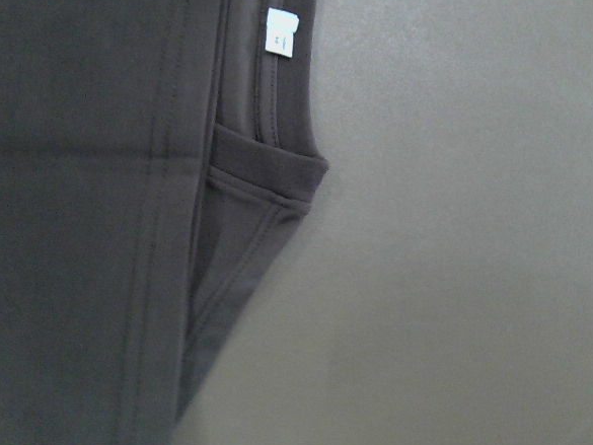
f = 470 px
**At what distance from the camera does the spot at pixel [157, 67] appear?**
7 inches

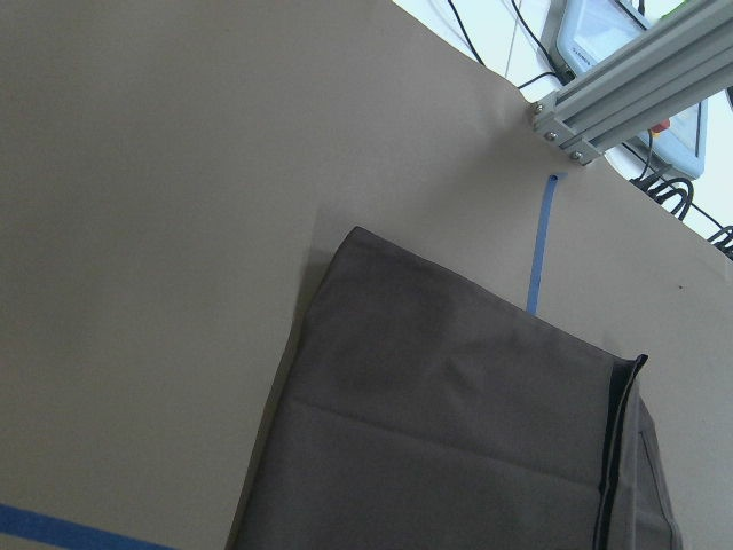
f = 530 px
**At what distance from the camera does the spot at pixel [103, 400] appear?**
10 inches

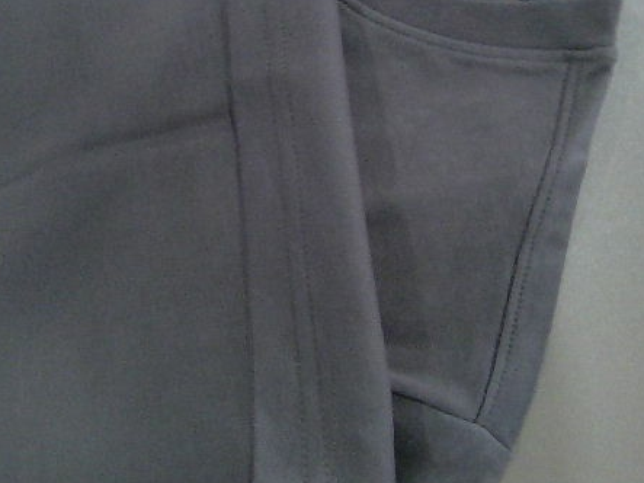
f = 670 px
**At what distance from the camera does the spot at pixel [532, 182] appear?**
9 inches

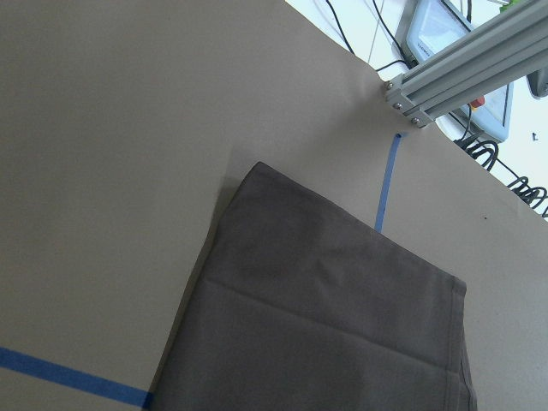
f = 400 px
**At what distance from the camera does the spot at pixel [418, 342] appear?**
16 inches

